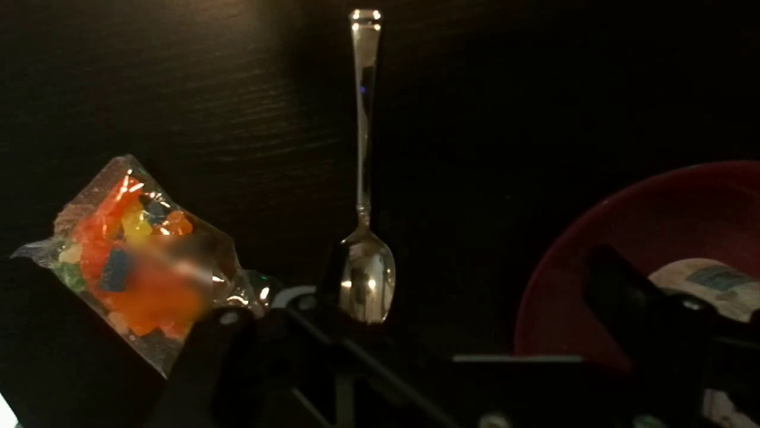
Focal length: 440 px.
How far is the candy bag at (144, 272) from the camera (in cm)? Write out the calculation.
True size: about 7.6 cm
Edges: (105, 320), (193, 214)
Size in pixels = sqrt((193 - 105)^2 + (320 - 214)^2) = 138 px
Distance from the camera = focal length * true size / size in pixels = 440 * 7.6 / 138 = 24.2 cm
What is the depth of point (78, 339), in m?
0.26
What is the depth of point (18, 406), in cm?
27.8
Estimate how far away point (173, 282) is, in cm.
22.9
